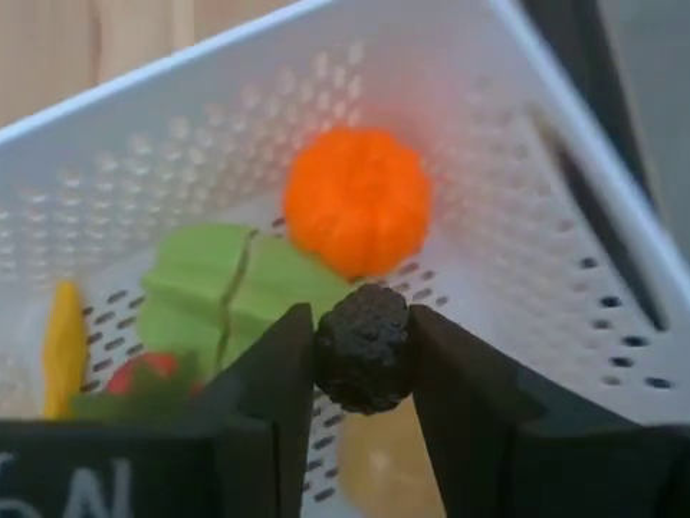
Pick the nearer of the dark berry at (362, 346) and point (269, 176). Answer: The dark berry at (362, 346).
how far the dark berry at (362, 346) from point (160, 366) Answer: 0.072 meters.
From where this photo was taken, how far away is point (160, 366)? Answer: 0.136 meters.
Check which of point (319, 202) and point (246, 453) is farther from the camera. Answer: Point (319, 202).
